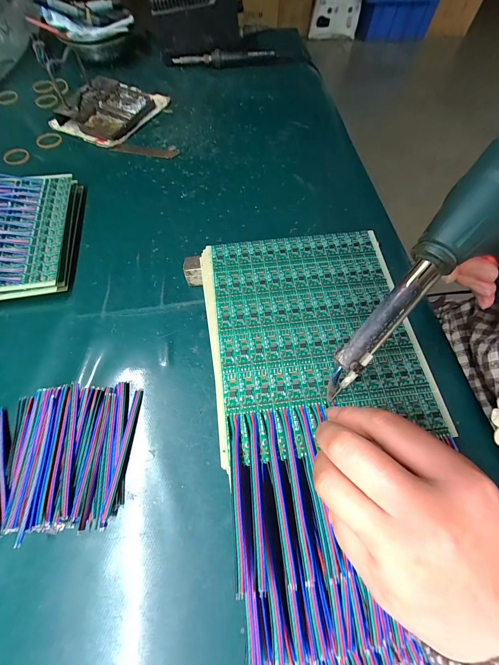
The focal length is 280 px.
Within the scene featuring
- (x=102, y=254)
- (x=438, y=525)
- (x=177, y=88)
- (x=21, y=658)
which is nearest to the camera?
(x=438, y=525)

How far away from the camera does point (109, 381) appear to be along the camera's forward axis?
0.826 ft

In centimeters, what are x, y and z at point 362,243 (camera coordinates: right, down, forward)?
(11.0, -8.6, 27.2)

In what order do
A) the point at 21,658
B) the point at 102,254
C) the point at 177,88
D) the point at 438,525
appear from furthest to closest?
1. the point at 177,88
2. the point at 102,254
3. the point at 21,658
4. the point at 438,525

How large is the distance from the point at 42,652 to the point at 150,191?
43.1 cm

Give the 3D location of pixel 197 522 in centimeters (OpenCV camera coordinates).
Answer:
(-3.8, 13.8, 20.5)

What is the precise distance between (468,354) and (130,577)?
34.5 centimetres

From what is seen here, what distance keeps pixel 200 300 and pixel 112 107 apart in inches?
14.98

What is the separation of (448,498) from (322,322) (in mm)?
145

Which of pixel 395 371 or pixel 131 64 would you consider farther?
pixel 131 64

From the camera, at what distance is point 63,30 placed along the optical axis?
476mm

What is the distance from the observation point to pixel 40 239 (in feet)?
0.984

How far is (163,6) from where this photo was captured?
18.42 inches

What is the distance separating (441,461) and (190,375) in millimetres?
192

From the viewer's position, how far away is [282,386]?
0.697 feet

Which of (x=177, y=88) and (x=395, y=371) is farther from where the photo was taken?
(x=177, y=88)

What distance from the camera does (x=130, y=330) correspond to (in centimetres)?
27.7

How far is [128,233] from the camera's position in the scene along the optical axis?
0.332 m

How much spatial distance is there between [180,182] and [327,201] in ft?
0.645

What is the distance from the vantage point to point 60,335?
0.274m

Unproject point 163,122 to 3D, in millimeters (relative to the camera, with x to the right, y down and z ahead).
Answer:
(-137, -333, 444)

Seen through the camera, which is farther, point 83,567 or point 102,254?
point 102,254

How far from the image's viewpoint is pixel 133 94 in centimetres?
45.6
